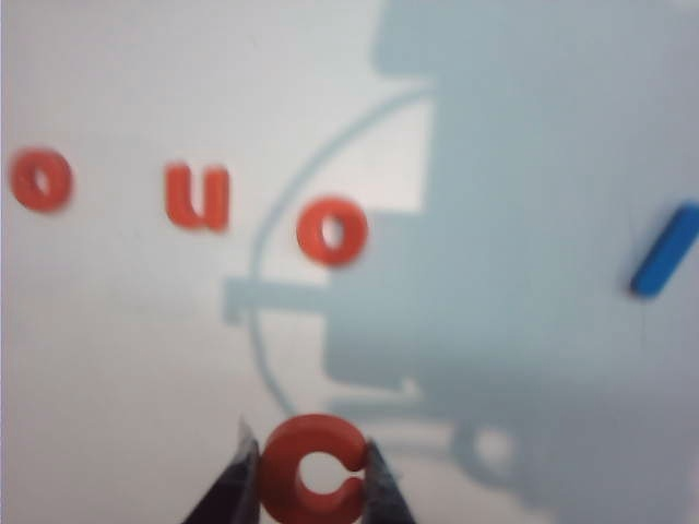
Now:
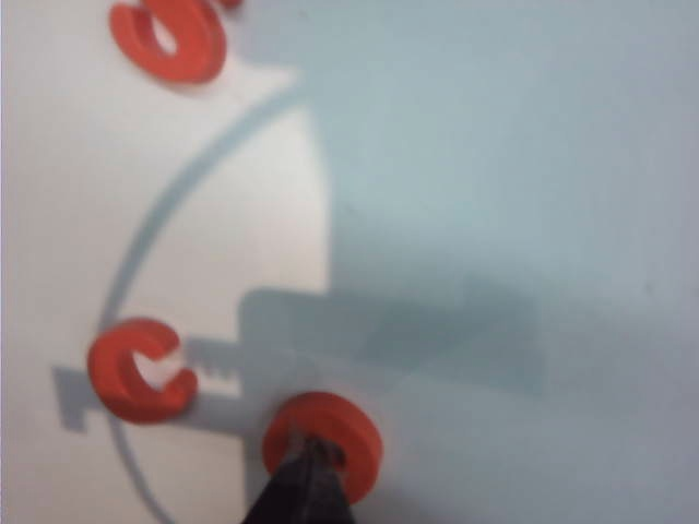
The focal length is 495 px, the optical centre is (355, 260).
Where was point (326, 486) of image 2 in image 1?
on the gripper
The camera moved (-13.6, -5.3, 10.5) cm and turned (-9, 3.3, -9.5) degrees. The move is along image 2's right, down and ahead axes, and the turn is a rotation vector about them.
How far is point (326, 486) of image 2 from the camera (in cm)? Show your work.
Match in image 1: it moves with the camera, so can't triangulate
Estimated depth ≈ 8.2 cm
